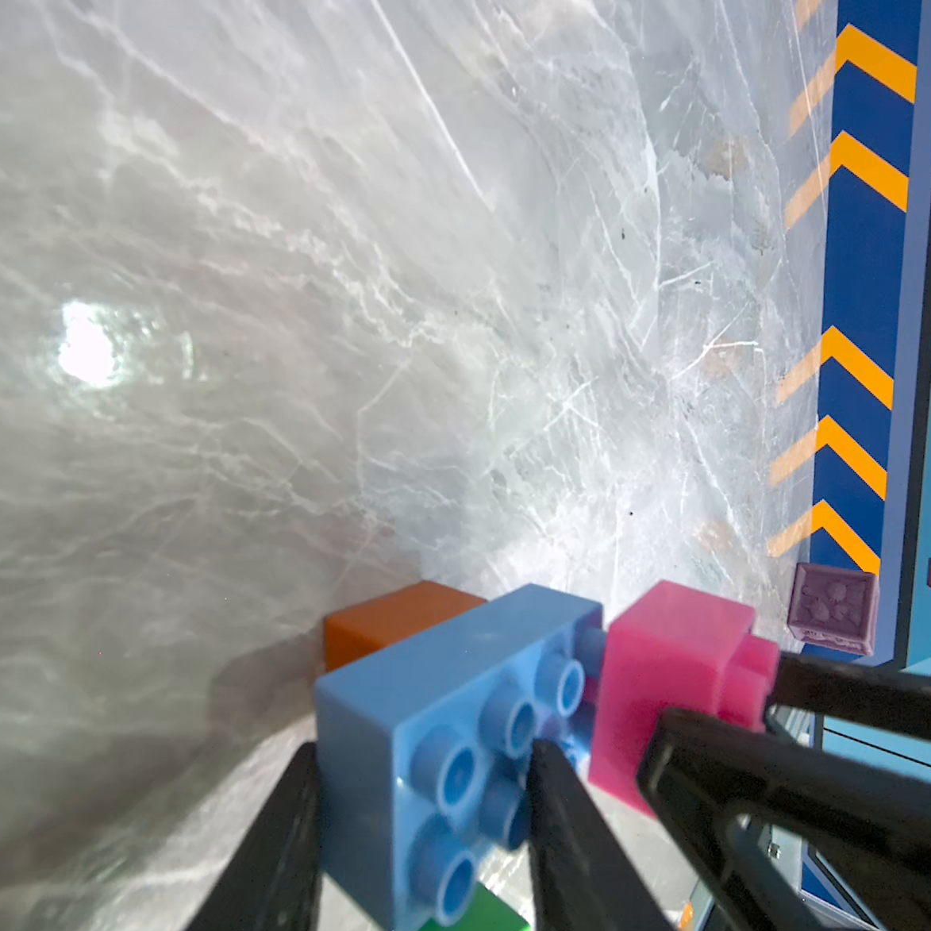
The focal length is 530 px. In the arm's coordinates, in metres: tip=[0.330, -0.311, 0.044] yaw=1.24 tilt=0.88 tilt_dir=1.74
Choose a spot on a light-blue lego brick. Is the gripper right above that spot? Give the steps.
Light-blue lego brick: pixel (445, 725)
Going straight down, the gripper lands at: (430, 770)
Offset right in the picture: about -0.008 m (as if seen from straight overhead; perspective puts the point's pixel right of the landing spot)
Offset up in the picture: about 0.015 m
Picture right, in the arm's axes = (cos(yaw), sin(yaw)) = (cos(1.24), sin(1.24)) = (0.325, 0.946)
Picture up, in the arm's axes = (-sin(yaw), cos(yaw)) = (-0.946, 0.325)
Move = offset right * picture right + offset up * picture up = -0.008 * (0.325, 0.946) + 0.015 * (-0.946, 0.325) = (-0.017, -0.003) m
Goal = tip + move = (0.330, -0.311) + (-0.017, -0.003) = (0.313, -0.314) m
Distance to move = sqrt((-0.017)^2 + (-0.003)^2) = 0.017 m
Lined up (within 0.02 m)? 0.017 < 0.02, so yes
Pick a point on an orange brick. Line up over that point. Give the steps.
Orange brick: pixel (387, 617)
Going straight down, the gripper lands at: (430, 770)
Offset right in the picture: about 0.008 m (as if seen from straight overhead; perspective puts the point's pixel left of the landing spot)
Offset up in the picture: about 0.020 m
Picture right, in the arm's axes = (cos(yaw), sin(yaw)) = (cos(1.24), sin(1.24)) = (0.325, 0.946)
Picture up, in the arm's axes = (-sin(yaw), cos(yaw)) = (-0.946, 0.325)
Move = offset right * picture right + offset up * picture up = 0.008 * (0.325, 0.946) + 0.020 * (-0.946, 0.325) = (-0.016, 0.014) m
Goal = tip + move = (0.330, -0.311) + (-0.016, 0.014) = (0.314, -0.297) m
Distance to move = sqrt((-0.016)^2 + 0.014^2) = 0.021 m
Lined up before moving (within 0.02 m)? 0.021 >= 0.02, so no
